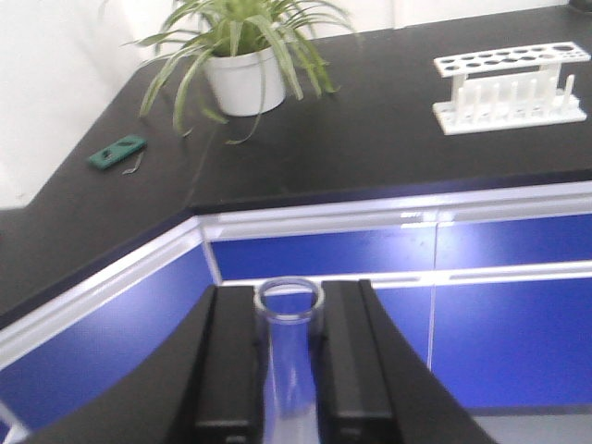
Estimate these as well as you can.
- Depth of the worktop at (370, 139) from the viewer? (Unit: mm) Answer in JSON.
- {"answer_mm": 775}
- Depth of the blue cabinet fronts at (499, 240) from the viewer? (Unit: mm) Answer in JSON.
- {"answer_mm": 748}
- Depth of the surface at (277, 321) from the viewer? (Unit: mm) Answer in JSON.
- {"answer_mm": 98}
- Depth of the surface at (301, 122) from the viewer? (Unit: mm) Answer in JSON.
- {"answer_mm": 865}
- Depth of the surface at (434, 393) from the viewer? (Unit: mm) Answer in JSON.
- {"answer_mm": 76}
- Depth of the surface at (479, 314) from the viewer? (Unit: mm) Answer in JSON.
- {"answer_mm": 863}
